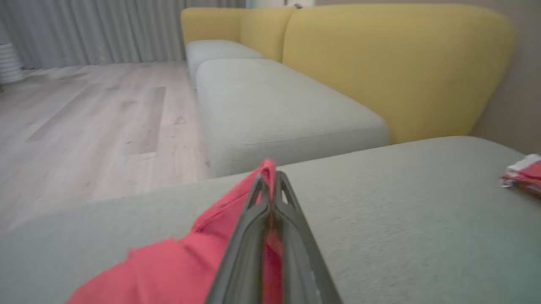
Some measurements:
1. Estimate the camera's range to pixel (481, 232).
25.8 cm
2. What's the range from the camera to pixel (64, 109)?
142.3 cm
3. What's the depth of pixel (117, 54) in this frame?
268.9 cm
4. Who's closer to the camera, pixel (391, 223) or pixel (219, 159)?
Pixel (391, 223)
